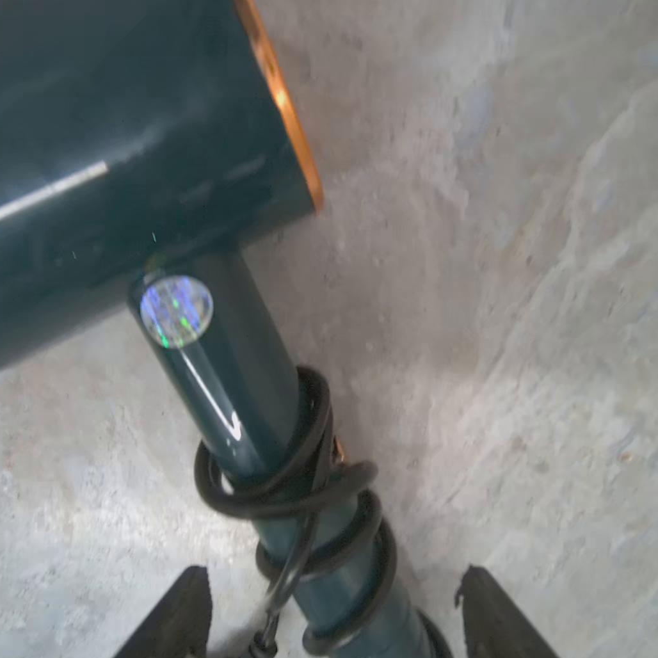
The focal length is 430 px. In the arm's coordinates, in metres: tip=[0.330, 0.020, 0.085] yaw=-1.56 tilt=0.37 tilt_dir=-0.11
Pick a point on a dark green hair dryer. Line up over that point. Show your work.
Dark green hair dryer: at (41, 153)
Going straight down, the gripper lands at: (330, 520)
Error right in the picture ~ -0.060 m
Error up in the picture ~ 0.086 m
Picture right, in the arm's axes = (cos(yaw), sin(yaw)) = (cos(-1.56), sin(-1.56)) = (0.011, -1.000)
Picture up, in the arm's axes = (-sin(yaw), cos(yaw)) = (1.000, 0.011)
Move = error right * picture right + error up * picture up = -0.060 * (0.011, -1.000) + 0.086 * (1.000, 0.011) = (0.085, 0.061) m
New position = tip + move = (0.330, 0.020) + (0.085, 0.061) = (0.415, 0.081) m
Length of the move = sqrt(0.085**2 + 0.061**2) = 0.105 m
Lined up before moving (within 0.02 m)? 0.105 >= 0.02, so no
